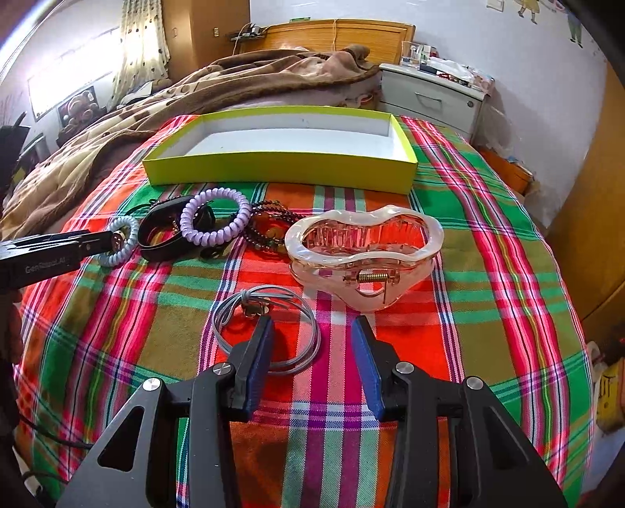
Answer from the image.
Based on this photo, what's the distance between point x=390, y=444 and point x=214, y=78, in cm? 129.4 centimeters.
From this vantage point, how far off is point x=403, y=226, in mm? 136 millimeters.
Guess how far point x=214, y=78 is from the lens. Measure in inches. 32.1 inches.
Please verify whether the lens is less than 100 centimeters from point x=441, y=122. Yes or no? Yes.
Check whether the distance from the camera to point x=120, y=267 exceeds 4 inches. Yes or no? Yes.
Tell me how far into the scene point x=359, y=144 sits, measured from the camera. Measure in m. 0.260 meters.
